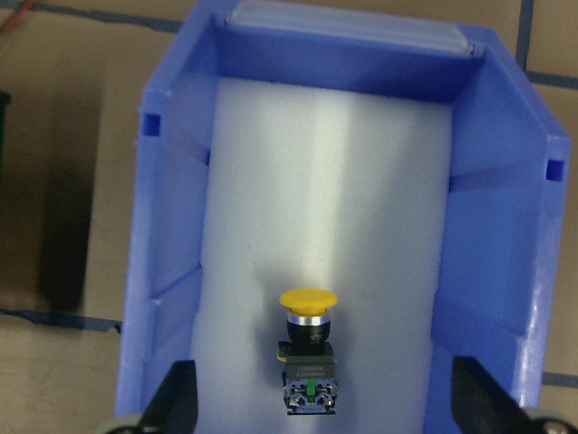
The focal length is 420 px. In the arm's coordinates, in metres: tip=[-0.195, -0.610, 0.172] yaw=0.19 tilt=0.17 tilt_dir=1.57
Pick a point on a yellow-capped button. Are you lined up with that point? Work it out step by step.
Yellow-capped button: at (305, 302)
Where the gripper would land: (303, 313)
Gap right in the image ~ 0.001 m
Gap up in the image ~ 0.007 m
Image right, in the arm's axes = (cos(yaw), sin(yaw)) = (cos(0.19), sin(0.19)) = (0.982, 0.189)
Image up, in the arm's axes = (-sin(yaw), cos(yaw)) = (-0.189, 0.982)
Move = gap right * image right + gap up * image up = 0.001 * (0.982, 0.189) + 0.007 * (-0.189, 0.982) = (0.000, 0.007) m
New position = tip + move = (-0.195, -0.610) + (0.000, 0.007) = (-0.195, -0.603) m
Distance to move = sqrt(0.000**2 + 0.007**2) = 0.007 m
Lined up (within 0.02 m)? 0.007 < 0.02, so yes
